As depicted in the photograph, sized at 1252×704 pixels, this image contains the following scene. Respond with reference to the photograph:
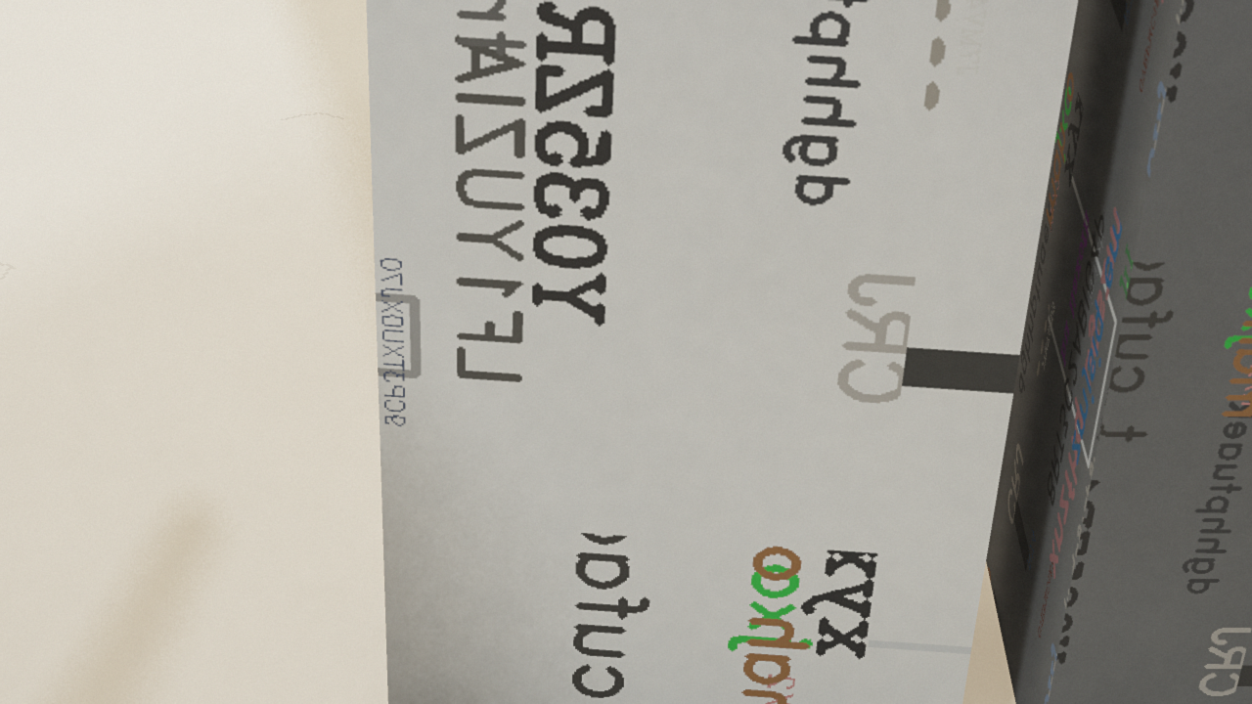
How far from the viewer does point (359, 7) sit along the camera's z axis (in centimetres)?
61.2

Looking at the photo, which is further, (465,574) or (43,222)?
(43,222)

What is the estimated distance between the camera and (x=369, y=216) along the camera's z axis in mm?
541

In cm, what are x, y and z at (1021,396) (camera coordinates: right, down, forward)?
(6.7, 0.8, 42.8)

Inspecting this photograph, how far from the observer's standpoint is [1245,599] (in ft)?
1.286

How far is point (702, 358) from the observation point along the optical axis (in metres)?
0.374

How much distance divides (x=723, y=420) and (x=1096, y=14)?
8.2cm

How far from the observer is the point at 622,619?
40.7cm

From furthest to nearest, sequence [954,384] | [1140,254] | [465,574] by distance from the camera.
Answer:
[465,574] > [954,384] > [1140,254]

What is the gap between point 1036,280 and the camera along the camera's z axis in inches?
16.43

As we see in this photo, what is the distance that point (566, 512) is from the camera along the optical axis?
0.394 meters

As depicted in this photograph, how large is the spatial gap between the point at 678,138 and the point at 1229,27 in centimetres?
7.6

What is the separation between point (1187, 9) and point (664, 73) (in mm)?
70

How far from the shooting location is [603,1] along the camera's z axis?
0.338 metres

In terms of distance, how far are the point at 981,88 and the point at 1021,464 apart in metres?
0.103

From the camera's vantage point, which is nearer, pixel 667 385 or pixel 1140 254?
pixel 1140 254

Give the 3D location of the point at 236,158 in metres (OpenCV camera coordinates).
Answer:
(-0.086, -0.043, 0.557)

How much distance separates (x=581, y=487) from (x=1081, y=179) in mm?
90

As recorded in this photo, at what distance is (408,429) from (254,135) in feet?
0.641

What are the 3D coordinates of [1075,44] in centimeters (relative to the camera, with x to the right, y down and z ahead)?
(6.9, -4.8, 39.0)

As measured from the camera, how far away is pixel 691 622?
1.334 ft

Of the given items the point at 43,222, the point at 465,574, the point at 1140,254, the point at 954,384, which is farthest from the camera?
the point at 43,222

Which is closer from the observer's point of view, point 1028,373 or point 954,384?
point 954,384
